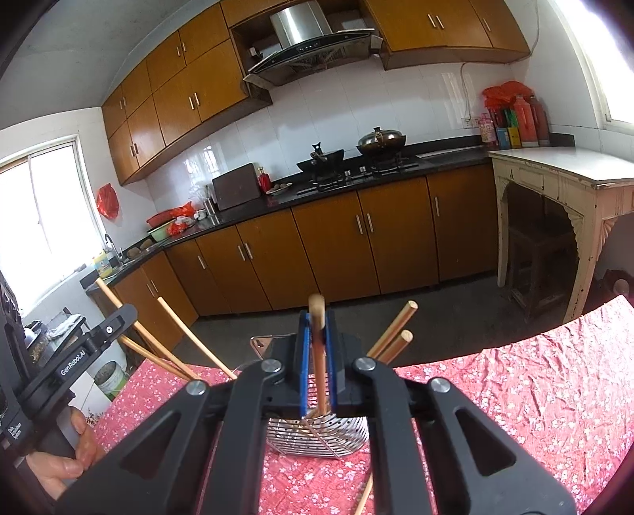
How far is pixel column 237, row 223 to pixel column 429, row 277 in metres?
1.19
What's the depth of pixel column 357, row 317 in this frame in metres?
1.41
How far off is pixel column 269, row 230 from whoever took this picture in metres?
1.38
Distance, pixel column 357, row 317 to pixel column 269, row 230 in metres?
0.72
distance camera pixel column 429, row 277
Use metres.
1.34
how far pixel column 400, row 298 from pixel column 379, row 59
Use metres.
1.66
Guess how far pixel column 400, row 298 is from the lens. Use metres.
1.44
